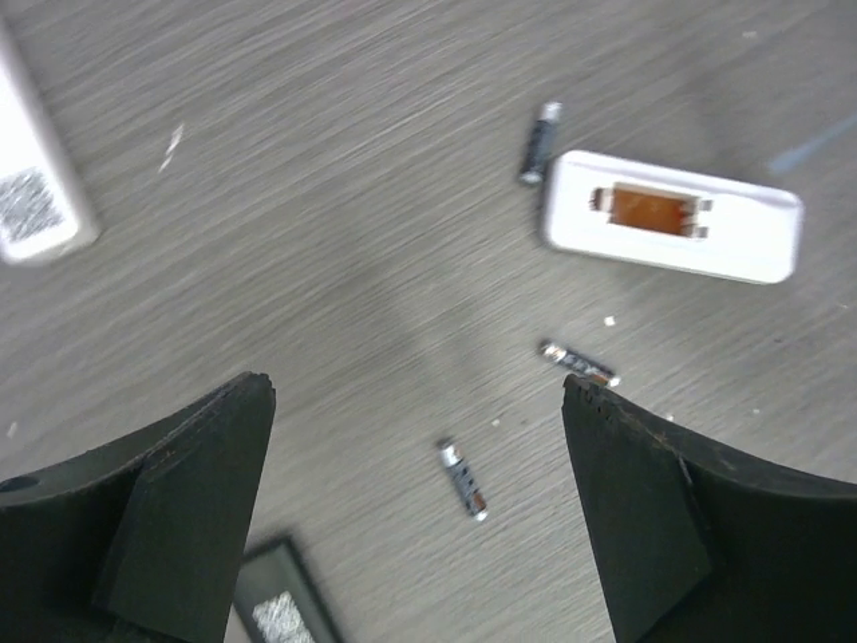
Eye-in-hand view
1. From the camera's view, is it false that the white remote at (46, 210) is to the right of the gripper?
yes
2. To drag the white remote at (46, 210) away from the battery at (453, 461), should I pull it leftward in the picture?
yes
